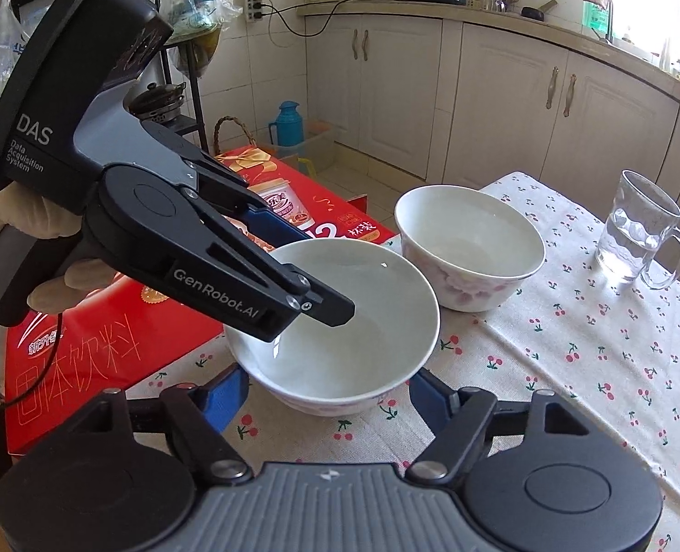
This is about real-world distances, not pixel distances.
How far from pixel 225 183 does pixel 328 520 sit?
0.586 feet

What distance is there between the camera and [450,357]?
0.677ft

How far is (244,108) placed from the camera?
4.633 feet

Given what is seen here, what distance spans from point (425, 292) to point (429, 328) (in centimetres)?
2.3

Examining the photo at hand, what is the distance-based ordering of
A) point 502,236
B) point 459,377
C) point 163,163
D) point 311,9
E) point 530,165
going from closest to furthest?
point 163,163 → point 459,377 → point 502,236 → point 530,165 → point 311,9

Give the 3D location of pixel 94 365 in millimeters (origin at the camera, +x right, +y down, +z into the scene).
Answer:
(-199, 70, 217)

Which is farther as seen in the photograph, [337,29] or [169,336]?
[337,29]

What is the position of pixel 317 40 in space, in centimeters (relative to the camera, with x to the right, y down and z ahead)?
(-9.6, -112.1, 133.6)

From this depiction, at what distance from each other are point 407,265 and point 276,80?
1.599 metres

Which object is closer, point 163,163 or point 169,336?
point 163,163

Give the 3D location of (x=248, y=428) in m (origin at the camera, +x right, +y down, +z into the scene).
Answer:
(-0.050, 0.083, 0.168)

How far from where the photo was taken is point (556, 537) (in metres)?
0.031

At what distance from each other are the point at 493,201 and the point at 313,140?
4.363 ft

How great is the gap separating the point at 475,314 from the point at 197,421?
8.20 inches

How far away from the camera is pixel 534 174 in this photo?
3.156 ft

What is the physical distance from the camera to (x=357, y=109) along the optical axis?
141.9 centimetres

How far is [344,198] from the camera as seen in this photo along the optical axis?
144.0 centimetres

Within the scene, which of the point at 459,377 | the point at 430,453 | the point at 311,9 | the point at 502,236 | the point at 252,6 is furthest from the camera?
the point at 311,9

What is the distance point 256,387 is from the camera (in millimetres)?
187

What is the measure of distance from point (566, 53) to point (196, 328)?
3.637ft

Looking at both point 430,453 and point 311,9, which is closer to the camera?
point 430,453

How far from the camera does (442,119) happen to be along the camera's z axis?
113.3 cm

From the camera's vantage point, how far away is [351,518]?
4.1cm
